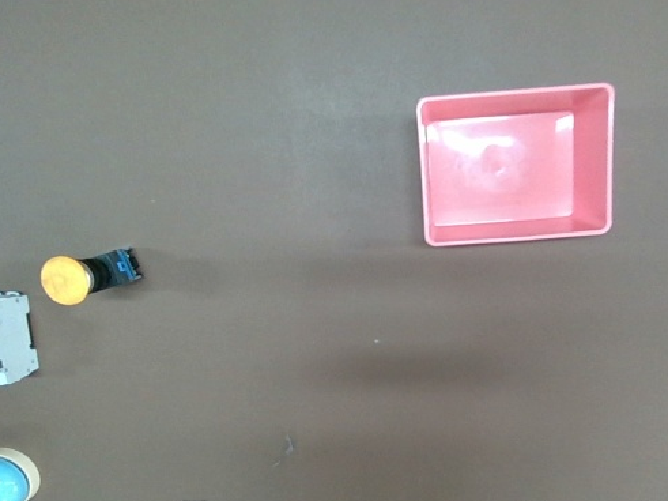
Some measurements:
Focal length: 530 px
### Give me the width of the yellow button, please.
3.9 cm

